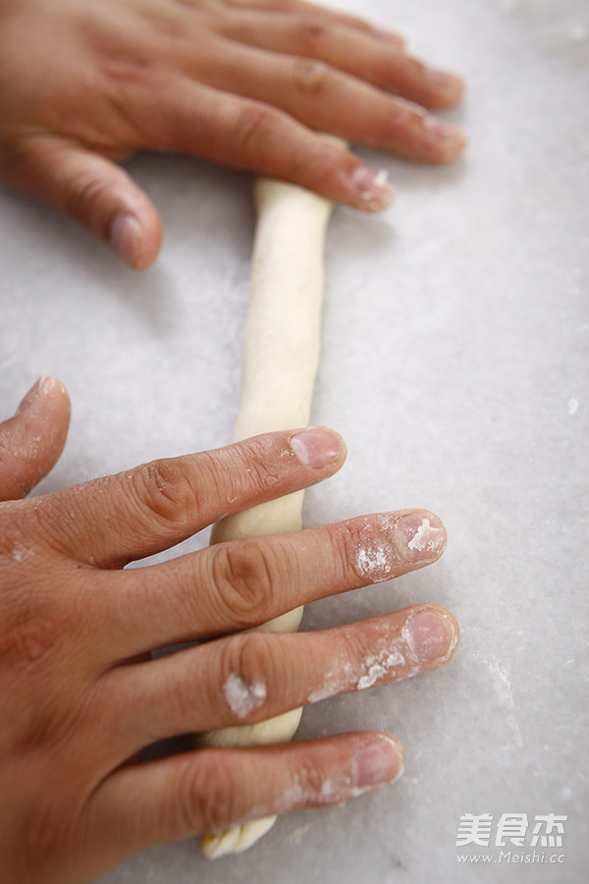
At what distance from the camera does the dough near (x=275, y=404) appear? Answer: 20.0 cm
please estimate depth for point (x=142, y=432) Answer: 21.9 cm
Which one is more in the foreground, point (x=551, y=450) or point (x=229, y=485)? Answer: point (x=229, y=485)
Please estimate how far point (x=142, y=432) lies from the dough near (x=275, y=404). Answer: 4.0 cm
Please tell me the depth of point (x=346, y=307) as seen from the camera. Answer: 23.6 cm
